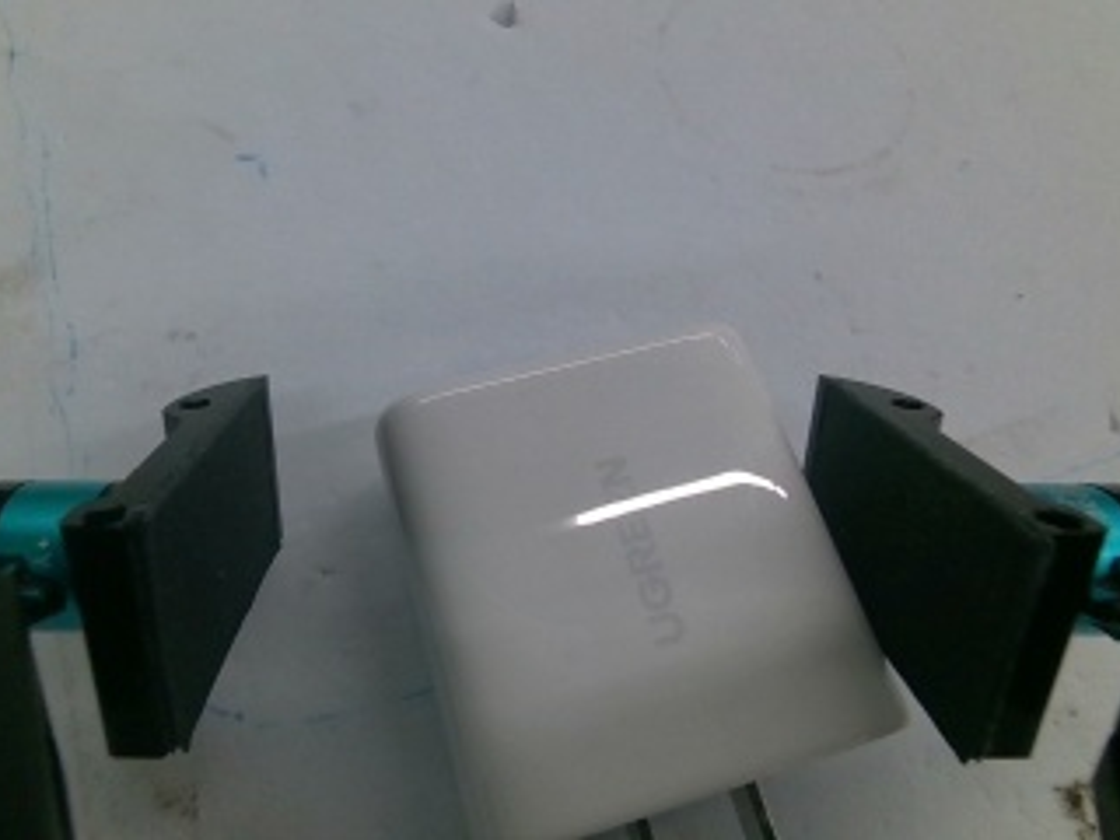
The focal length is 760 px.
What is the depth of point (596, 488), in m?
0.084
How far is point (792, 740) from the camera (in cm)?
7.6
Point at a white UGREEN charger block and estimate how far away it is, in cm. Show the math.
Position in the image: (656, 656)
Opposite edges: (427, 633), (829, 536)
Span in pixels = √((829 − 427)² + (633 − 536)²) = 414 px
True span ≈ 4.5 cm
Distance = focal length × true span / span in pixels = 760 × 4.5 / 414 = 8.3 cm
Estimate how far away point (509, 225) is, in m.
0.129
